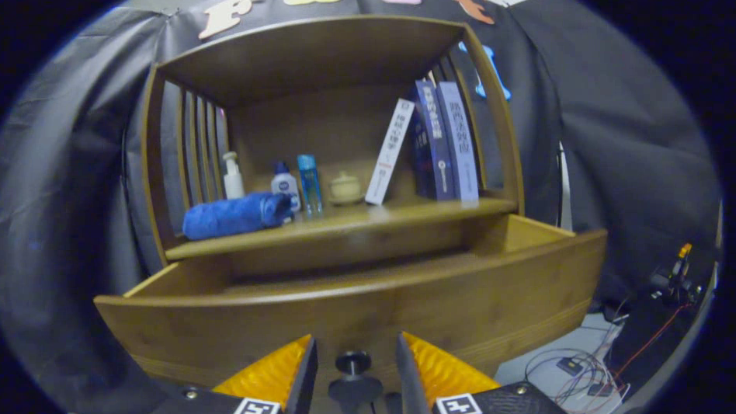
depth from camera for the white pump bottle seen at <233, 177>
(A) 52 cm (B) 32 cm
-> (A) 52 cm
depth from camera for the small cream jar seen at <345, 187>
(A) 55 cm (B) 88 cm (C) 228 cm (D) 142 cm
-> (A) 55 cm
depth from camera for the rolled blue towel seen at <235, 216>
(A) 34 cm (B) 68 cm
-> (A) 34 cm
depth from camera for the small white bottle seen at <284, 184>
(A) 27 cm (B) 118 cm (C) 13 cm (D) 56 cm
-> (D) 56 cm
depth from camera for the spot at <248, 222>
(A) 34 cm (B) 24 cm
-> (A) 34 cm
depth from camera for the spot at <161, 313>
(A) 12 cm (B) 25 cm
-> (A) 12 cm
